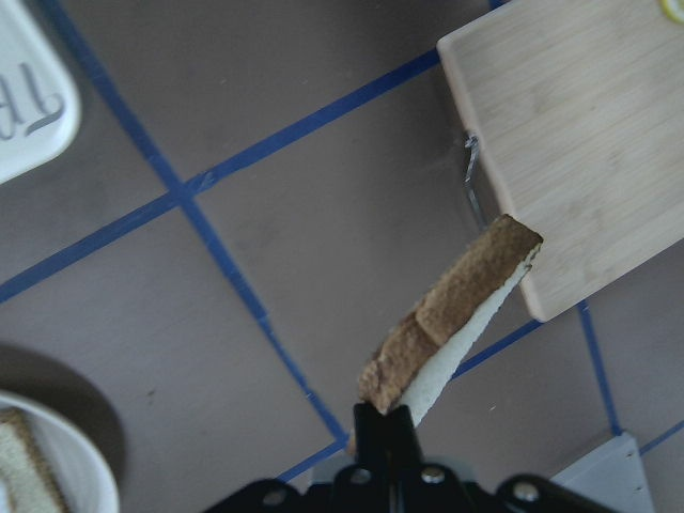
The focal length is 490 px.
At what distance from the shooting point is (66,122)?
27.7cm

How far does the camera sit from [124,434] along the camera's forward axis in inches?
13.73

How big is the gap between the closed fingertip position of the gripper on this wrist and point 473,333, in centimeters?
4.5

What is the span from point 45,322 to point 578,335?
0.416 metres

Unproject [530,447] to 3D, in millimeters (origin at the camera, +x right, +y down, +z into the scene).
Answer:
(174, 185, 469)

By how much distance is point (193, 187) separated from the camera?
309mm

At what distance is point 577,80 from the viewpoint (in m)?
0.339

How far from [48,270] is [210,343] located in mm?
110

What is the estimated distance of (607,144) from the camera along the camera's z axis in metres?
0.360

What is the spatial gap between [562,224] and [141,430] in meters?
0.340

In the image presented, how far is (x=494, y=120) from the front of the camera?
33.4 centimetres

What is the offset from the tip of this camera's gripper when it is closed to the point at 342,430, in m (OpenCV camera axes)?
(-0.015, 0.084, 0.243)

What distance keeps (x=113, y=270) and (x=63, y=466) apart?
135 mm

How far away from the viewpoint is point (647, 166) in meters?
0.377

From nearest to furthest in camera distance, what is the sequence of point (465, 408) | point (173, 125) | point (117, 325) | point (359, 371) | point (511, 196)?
point (173, 125) → point (117, 325) → point (511, 196) → point (359, 371) → point (465, 408)

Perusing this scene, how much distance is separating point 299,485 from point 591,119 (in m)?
0.363

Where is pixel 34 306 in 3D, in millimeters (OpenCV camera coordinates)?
(-194, 33, 305)

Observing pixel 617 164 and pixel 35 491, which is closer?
pixel 35 491

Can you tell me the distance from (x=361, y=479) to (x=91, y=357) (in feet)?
0.901

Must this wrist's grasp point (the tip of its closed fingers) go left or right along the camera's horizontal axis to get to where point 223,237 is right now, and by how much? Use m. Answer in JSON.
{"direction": "left", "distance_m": 0.092}

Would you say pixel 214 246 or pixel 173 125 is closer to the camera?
pixel 173 125

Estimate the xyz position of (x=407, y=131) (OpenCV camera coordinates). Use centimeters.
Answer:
(4.0, -8.2, 33.5)

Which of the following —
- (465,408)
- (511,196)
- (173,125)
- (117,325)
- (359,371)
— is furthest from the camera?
(465,408)

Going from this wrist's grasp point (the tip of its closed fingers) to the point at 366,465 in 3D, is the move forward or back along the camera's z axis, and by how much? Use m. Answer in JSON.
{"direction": "back", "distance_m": 0.041}

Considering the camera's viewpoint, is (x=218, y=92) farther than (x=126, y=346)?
No

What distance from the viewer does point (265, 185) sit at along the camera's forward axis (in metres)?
0.320

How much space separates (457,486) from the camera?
10.9cm
